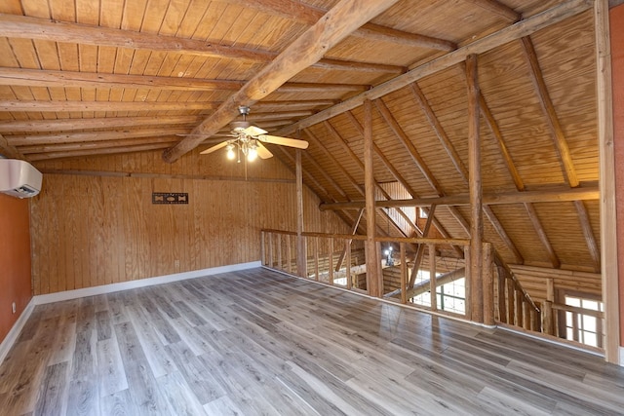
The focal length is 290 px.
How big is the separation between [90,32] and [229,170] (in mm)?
4912

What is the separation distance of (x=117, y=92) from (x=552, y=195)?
235 inches

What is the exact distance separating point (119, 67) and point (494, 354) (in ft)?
13.9

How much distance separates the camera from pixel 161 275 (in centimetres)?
580

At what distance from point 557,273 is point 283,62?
6.83 m

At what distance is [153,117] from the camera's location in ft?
12.2

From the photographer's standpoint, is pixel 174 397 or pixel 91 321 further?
pixel 91 321

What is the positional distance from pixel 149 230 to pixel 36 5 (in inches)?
184

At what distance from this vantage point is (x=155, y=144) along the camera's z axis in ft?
16.9

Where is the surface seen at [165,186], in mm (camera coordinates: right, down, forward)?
(-3027, -442, 5910)

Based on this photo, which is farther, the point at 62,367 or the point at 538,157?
the point at 538,157

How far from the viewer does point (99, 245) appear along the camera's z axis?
5.20m

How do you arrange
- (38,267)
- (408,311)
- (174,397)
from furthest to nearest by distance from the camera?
1. (38,267)
2. (408,311)
3. (174,397)

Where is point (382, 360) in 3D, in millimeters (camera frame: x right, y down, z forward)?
(647, 1401, 2623)

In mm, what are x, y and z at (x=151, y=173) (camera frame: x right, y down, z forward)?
(-3215, -684, 5742)

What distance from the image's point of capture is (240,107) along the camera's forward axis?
3334 mm

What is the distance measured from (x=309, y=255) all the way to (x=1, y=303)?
6.46m

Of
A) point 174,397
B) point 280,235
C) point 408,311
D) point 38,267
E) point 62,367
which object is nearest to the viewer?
point 174,397

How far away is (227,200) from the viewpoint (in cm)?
675

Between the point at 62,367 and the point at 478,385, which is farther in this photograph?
the point at 62,367

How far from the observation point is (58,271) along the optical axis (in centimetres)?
485

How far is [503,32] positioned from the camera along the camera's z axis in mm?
3053

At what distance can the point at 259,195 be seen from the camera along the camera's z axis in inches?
288
